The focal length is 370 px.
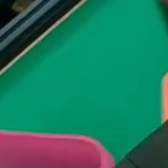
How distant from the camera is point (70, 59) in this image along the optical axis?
0.354 m

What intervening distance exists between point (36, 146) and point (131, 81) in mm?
97

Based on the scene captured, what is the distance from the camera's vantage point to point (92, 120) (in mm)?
321

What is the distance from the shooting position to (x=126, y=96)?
0.317 metres

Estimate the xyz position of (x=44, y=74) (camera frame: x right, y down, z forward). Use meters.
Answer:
(-0.033, -0.009, 0.358)

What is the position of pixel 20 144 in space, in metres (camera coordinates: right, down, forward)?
(-0.041, 0.041, 0.274)

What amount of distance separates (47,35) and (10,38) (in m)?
0.033

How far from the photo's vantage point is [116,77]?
0.328m

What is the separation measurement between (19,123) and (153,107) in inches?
4.67

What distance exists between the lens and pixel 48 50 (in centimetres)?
36.8

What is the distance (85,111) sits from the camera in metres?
0.327

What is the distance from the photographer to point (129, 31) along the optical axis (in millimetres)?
341

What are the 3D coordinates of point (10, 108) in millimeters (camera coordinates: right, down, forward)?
(-61, 21, 358)

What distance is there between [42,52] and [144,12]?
0.103 m

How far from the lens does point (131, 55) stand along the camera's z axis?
330mm

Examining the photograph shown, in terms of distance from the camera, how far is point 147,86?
31.2 cm
